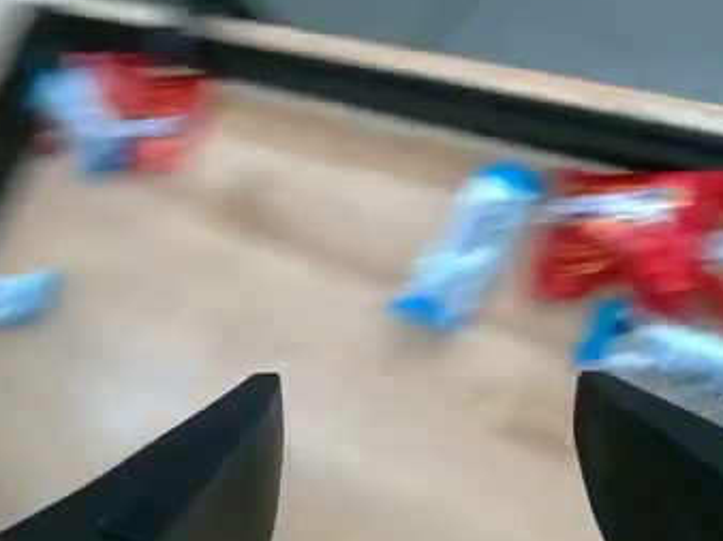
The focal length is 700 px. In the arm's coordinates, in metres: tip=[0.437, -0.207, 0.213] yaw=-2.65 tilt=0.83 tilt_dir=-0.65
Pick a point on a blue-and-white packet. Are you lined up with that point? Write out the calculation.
Blue-and-white packet: at (456, 268)
Spot straight below the gripper: (609, 501)
Gap right in the picture ≈ -0.058 m
Gap up in the picture ≈ 0.112 m
Picture right, in the arm's axes = (cos(yaw), sin(yaw)) = (cos(-2.65), sin(-2.65)) = (-0.882, -0.472)
Picture up, in the arm's axes = (-sin(yaw), cos(yaw)) = (0.472, -0.882)
Move = gap right × picture right + gap up × picture up = -0.058 × (-0.882, -0.472) + 0.112 × (0.472, -0.882) = (0.104, -0.071) m
Target = tip + move = (0.437, -0.207) + (0.104, -0.071) = (0.541, -0.278) m
Length of the move = √(0.104² + (-0.071)²) = 0.126 m
Lined up (within 0.02 m)? 0.126 ≥ 0.02, so no
